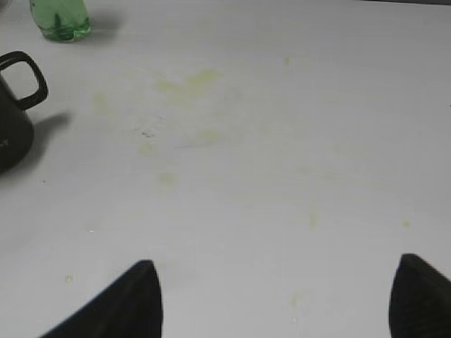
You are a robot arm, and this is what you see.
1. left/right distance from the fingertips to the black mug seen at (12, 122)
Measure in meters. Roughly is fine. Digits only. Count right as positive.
-0.23
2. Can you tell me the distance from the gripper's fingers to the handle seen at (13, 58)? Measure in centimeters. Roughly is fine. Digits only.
38
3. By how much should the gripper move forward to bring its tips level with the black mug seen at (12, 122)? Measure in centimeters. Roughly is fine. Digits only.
29
